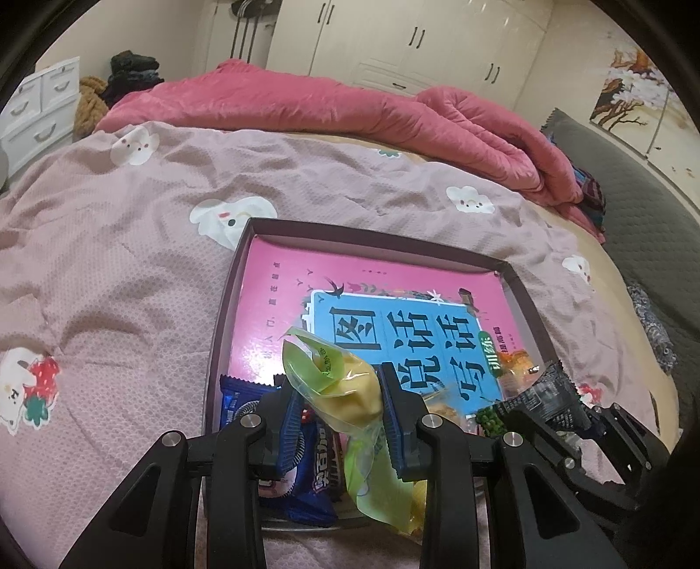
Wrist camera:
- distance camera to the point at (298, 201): 28.8 centimetres
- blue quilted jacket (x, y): not in frame
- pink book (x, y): (306, 285)
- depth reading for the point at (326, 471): 11.4 centimetres
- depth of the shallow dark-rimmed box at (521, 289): 27.0 centimetres
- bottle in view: no
